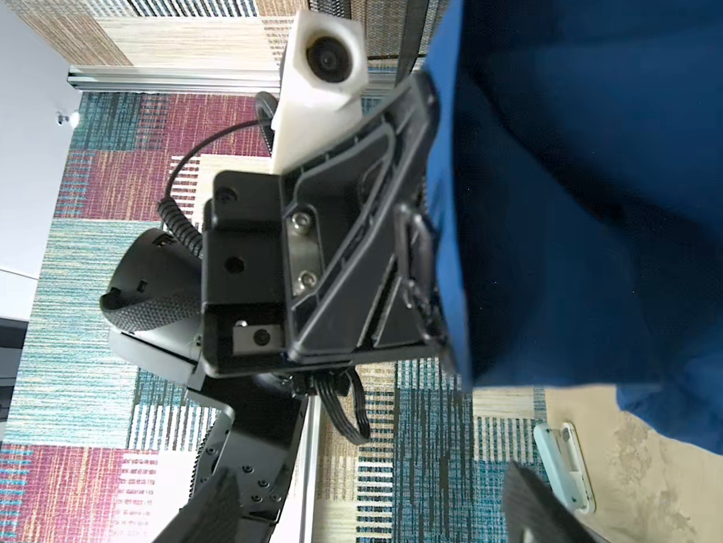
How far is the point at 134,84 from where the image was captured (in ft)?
2.813

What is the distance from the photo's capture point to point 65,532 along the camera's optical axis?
68.2cm

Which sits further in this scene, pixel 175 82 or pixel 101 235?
pixel 175 82

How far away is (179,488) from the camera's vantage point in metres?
0.692

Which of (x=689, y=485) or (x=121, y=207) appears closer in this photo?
(x=689, y=485)

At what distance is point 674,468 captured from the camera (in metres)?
0.361

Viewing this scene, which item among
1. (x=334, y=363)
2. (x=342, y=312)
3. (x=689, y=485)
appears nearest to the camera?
(x=342, y=312)

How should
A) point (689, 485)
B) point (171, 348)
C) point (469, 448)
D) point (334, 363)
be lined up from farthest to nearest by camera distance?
point (469, 448)
point (689, 485)
point (171, 348)
point (334, 363)

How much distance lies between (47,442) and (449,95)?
908mm

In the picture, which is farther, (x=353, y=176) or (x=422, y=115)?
(x=353, y=176)

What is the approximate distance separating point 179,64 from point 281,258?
859 mm

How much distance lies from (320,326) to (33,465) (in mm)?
861

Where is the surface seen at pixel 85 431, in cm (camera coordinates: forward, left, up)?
(71.6, 48.6, -26.5)

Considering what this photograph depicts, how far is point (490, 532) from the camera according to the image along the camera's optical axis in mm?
80

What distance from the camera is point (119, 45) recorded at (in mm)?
782

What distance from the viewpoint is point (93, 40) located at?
2.529 ft

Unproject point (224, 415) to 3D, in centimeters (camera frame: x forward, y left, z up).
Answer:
(23.4, 7.9, -7.8)

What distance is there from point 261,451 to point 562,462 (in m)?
0.455

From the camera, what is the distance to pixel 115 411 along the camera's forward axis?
72.2 centimetres

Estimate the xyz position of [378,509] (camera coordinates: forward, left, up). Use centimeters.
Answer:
(67.5, -3.0, -37.8)

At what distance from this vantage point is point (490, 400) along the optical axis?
2.333 ft

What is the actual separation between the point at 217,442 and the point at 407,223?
19.6 centimetres

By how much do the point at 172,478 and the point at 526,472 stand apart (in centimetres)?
77.1
